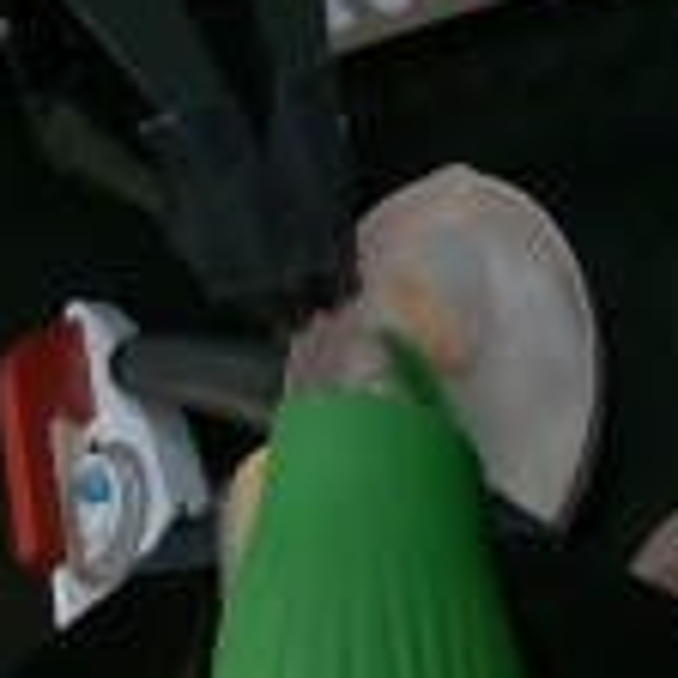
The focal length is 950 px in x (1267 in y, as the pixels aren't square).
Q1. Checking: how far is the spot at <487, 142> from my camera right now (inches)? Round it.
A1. 15in

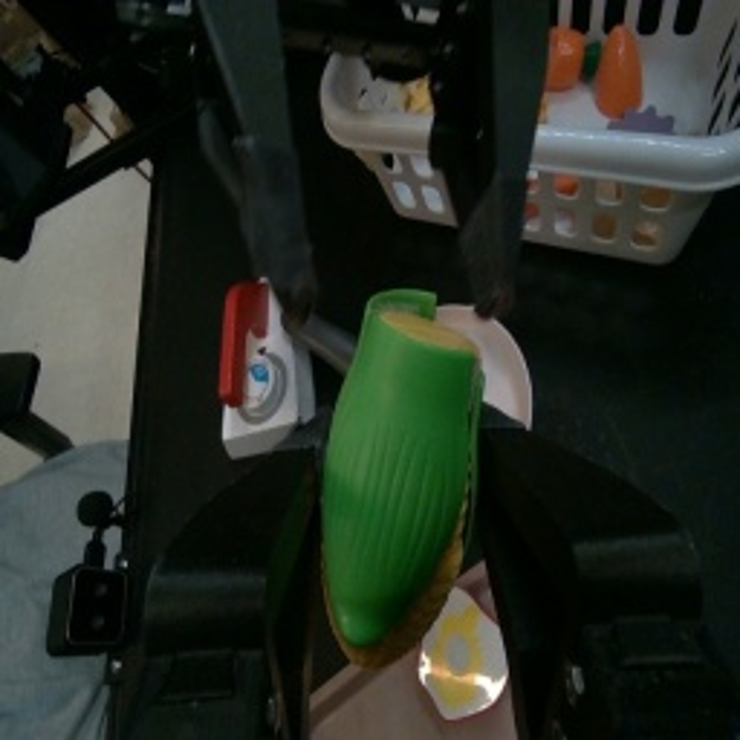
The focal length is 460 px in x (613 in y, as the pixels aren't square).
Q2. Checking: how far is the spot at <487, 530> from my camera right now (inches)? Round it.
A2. 5in

